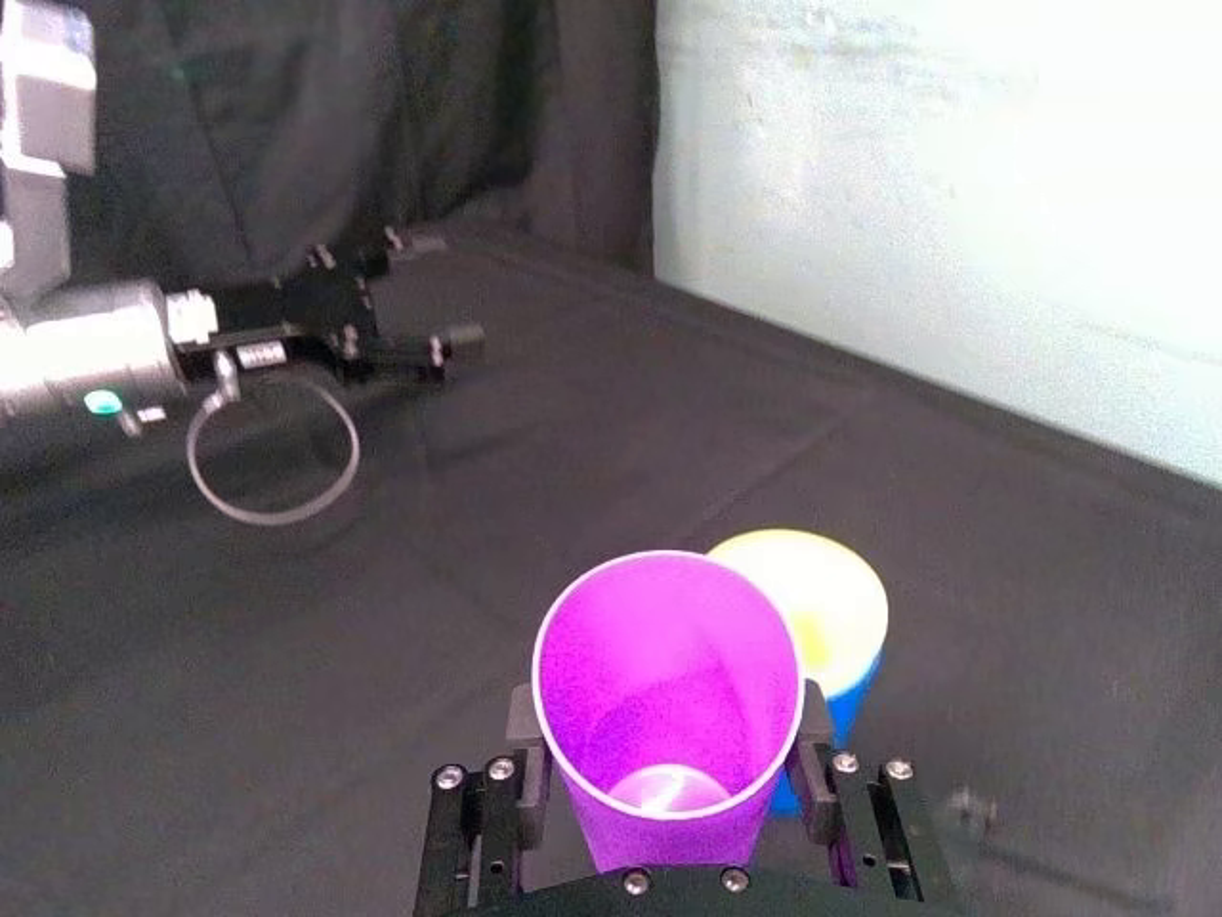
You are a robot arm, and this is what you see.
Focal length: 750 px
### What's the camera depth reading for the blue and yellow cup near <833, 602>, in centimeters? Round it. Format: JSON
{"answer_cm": 25}

